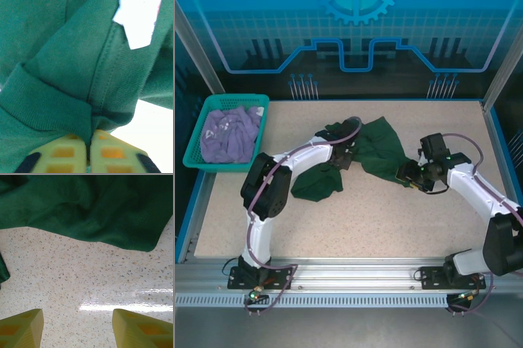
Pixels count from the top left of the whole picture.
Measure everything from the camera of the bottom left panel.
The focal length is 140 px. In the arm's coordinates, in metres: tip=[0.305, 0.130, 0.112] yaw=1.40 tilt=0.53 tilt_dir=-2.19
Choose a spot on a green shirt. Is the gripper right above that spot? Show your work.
Green shirt: pixel (79, 207)
Where the gripper would land: (114, 272)
Gap right in the picture ≈ -0.043 m
Gap up in the picture ≈ 0.081 m
Picture right, in the arm's axes = (cos(yaw), sin(yaw)) = (cos(1.40), sin(1.40)) = (0.170, 0.985)
Picture up, in the arm's axes = (-sin(yaw), cos(yaw)) = (-0.985, 0.170)
Move = gap right × picture right + gap up × picture up = -0.043 × (0.170, 0.985) + 0.081 × (-0.985, 0.170) = (-0.087, -0.029) m
New position = tip + move = (0.305, 0.130) + (-0.087, -0.029) = (0.218, 0.101) m
Distance to move = √((-0.087)² + (-0.029)²) = 0.092 m
Lined up (within 0.02 m)? 0.092 ≥ 0.02, so no
